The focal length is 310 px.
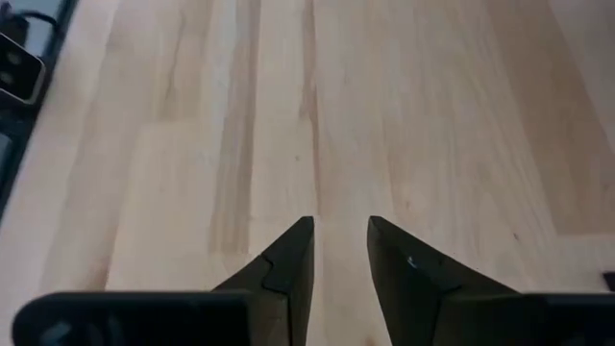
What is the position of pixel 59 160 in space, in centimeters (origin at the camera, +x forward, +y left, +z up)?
(23.9, 19.3, 1.2)

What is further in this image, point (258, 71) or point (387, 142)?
point (258, 71)

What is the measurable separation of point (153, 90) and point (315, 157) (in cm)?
14.9

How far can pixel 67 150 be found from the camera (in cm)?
24.1

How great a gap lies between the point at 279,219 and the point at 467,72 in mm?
173

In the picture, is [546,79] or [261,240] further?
[546,79]

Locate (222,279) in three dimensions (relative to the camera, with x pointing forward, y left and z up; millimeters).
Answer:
(192, 53, -64)

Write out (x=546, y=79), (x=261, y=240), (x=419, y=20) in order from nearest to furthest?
(x=261, y=240), (x=546, y=79), (x=419, y=20)

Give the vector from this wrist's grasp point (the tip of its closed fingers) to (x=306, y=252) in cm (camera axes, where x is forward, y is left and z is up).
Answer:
(-3.1, 1.1, -0.1)

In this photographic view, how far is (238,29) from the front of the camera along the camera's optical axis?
269mm

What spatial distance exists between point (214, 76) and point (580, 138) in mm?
264

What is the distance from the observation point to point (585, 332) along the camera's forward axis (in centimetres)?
3.6

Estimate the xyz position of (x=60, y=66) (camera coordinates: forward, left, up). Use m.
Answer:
(0.277, 0.224, 0.098)

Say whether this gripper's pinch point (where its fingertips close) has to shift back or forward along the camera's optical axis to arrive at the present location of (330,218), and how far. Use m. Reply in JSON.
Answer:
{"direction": "forward", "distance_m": 0.089}

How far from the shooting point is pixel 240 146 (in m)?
0.225

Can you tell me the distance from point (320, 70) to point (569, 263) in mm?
202

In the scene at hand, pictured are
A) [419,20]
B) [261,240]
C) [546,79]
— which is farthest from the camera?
[419,20]

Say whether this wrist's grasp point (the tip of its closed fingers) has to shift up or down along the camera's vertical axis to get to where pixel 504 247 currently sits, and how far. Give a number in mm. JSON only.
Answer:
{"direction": "down", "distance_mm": 24}

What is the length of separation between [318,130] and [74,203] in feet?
0.605

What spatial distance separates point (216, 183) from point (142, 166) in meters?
0.061

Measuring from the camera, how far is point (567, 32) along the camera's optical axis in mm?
231

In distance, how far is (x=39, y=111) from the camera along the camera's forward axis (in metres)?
0.260

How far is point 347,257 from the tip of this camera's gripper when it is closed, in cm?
8.6

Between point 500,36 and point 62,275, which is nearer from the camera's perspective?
point 62,275

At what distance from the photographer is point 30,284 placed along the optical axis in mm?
205

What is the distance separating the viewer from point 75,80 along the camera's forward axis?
0.881ft

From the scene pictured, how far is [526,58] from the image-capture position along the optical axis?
22.6 centimetres
